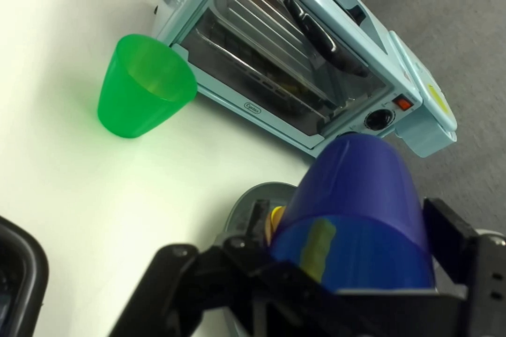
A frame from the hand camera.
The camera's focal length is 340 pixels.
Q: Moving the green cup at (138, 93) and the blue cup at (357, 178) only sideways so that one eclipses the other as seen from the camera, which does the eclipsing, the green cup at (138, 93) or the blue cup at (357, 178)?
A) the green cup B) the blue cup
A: B)
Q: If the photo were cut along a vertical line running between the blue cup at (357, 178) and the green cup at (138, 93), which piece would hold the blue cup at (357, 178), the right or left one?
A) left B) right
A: B)
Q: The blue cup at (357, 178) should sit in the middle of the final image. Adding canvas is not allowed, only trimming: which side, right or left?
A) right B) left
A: B)
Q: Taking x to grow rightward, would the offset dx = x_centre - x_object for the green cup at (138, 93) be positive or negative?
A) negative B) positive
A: B)
